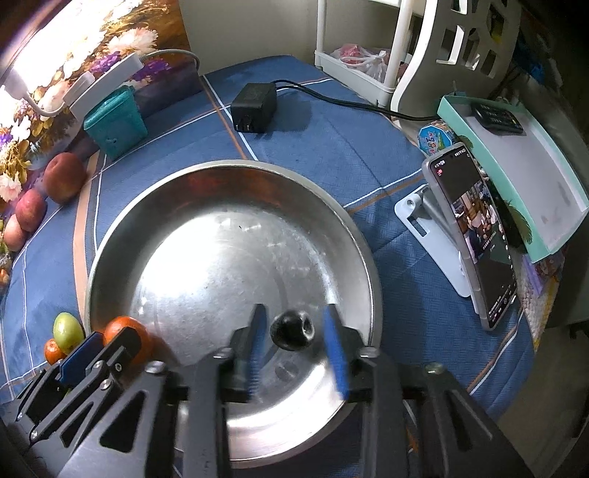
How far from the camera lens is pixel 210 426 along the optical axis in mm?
43

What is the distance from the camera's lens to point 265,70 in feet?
0.998

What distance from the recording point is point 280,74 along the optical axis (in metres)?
0.296

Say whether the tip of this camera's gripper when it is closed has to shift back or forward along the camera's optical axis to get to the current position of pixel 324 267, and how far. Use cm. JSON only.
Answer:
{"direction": "forward", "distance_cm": 4.1}

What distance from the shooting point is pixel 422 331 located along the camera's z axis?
154 millimetres

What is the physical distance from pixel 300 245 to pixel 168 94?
1.093 feet

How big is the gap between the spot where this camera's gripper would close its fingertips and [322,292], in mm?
42

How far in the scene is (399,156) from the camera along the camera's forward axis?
0.221 meters

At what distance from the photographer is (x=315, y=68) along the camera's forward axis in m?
0.310

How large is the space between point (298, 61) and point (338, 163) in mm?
303

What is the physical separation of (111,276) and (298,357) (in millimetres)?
173

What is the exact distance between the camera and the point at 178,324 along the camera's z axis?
0.158m

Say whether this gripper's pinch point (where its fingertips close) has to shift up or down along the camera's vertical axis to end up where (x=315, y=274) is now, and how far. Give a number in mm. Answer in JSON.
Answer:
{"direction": "up", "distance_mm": 20}

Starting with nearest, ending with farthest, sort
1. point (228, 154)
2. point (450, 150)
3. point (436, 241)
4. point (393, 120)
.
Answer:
point (450, 150) < point (436, 241) < point (228, 154) < point (393, 120)

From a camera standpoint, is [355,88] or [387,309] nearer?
[387,309]

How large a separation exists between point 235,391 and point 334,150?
22.9 centimetres

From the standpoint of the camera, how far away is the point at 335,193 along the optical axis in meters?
0.199

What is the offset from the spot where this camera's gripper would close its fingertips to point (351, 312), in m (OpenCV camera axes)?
(0.038, 0.004, 0.016)

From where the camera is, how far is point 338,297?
0.520ft

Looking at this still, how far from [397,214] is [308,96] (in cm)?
21.2

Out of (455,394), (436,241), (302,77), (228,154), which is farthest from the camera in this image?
(302,77)

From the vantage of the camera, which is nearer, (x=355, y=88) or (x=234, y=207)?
(x=234, y=207)

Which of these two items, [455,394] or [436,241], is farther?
[436,241]

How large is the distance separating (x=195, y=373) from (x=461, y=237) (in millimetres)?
184

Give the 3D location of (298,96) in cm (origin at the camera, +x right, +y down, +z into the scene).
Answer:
(0.7, -22.0, 26.3)

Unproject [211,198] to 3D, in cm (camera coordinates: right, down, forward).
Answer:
(-7.2, -4.9, 18.6)

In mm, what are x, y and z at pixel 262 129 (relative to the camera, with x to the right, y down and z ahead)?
(-35, -140, 227)
